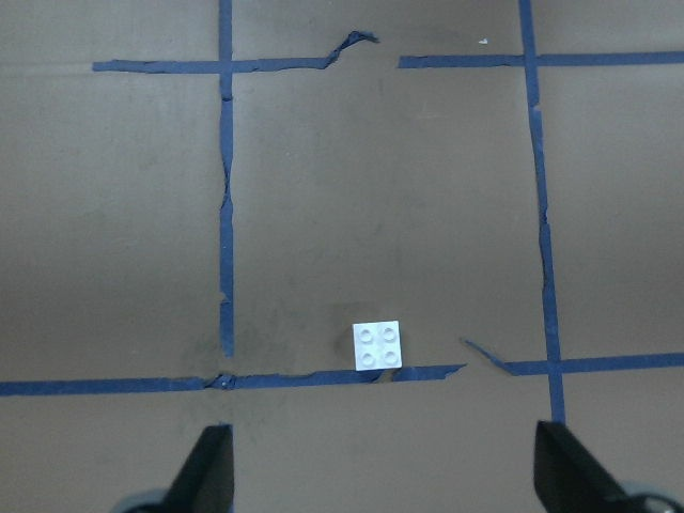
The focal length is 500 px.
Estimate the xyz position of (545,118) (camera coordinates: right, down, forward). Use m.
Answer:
(0.157, -0.108, 0.386)

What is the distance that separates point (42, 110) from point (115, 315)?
16.8 cm

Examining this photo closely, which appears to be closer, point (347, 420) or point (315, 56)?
point (347, 420)

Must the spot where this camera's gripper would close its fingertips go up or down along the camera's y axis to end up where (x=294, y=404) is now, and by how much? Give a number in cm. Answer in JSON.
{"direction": "down", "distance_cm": 4.9}

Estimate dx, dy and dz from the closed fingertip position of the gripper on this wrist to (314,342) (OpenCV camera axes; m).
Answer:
(-0.033, 0.005, 0.203)

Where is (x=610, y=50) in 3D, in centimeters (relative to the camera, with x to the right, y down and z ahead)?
(21.2, -16.4, 39.4)

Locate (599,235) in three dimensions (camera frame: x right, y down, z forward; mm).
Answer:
(193, -16, 377)

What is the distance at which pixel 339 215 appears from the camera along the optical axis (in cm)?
37.4

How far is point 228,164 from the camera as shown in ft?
1.24

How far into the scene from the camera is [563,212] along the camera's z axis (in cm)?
37.8

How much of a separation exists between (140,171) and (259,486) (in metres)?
0.25

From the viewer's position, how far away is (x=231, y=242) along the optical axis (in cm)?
37.0

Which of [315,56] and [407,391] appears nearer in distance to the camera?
[407,391]

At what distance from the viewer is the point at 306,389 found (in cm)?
35.9

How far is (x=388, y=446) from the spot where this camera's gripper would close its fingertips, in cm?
21.2

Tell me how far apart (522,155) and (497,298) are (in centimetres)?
11.2

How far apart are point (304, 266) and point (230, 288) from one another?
56mm

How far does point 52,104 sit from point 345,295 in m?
0.27

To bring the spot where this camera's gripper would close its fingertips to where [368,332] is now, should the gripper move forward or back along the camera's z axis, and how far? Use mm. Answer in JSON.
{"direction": "forward", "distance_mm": 183}

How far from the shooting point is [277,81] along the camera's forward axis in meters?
0.39

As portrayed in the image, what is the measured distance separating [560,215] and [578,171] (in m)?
0.04

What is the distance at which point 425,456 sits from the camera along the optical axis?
35.6 centimetres

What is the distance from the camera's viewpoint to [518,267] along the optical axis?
14.68 inches

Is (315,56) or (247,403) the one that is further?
(315,56)

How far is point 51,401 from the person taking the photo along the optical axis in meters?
0.35
